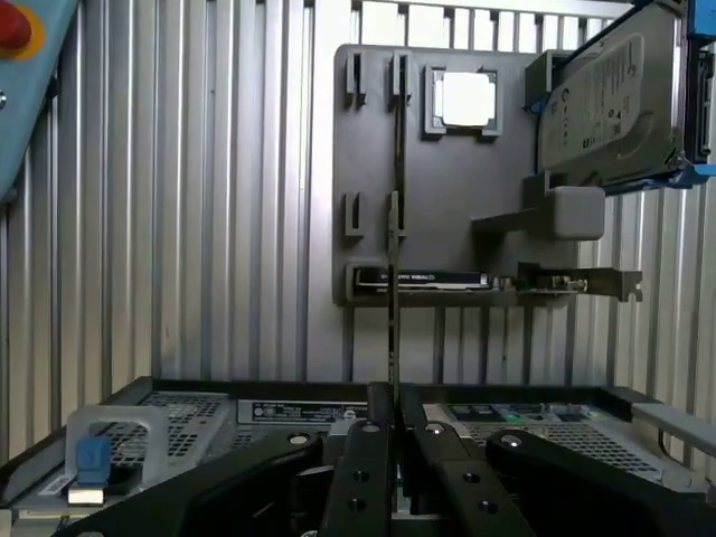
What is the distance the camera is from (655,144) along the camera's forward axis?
0.238 meters

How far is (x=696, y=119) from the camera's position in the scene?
224mm

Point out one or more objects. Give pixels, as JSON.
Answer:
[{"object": "ram", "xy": [393, 336]}]

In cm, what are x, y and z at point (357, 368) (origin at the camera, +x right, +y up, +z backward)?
(0.0, -8.2, -38.0)

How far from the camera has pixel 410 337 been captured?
0.384 m

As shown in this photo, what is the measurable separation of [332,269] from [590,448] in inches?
8.95

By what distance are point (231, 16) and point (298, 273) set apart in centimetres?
21.8

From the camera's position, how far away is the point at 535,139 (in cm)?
37.2

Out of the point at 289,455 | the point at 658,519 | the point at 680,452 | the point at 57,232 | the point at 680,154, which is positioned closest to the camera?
the point at 658,519

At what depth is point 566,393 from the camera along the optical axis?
14.90 inches

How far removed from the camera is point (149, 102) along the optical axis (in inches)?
13.93

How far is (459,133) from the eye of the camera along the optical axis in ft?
1.206

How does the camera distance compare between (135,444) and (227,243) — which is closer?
(135,444)

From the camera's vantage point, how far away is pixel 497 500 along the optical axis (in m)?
0.076

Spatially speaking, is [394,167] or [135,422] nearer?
[135,422]

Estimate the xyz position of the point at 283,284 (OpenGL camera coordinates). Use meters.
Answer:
(-0.062, -0.009, -0.370)

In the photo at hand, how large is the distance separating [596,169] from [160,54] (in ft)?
1.121

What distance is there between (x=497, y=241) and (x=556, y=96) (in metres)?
0.119
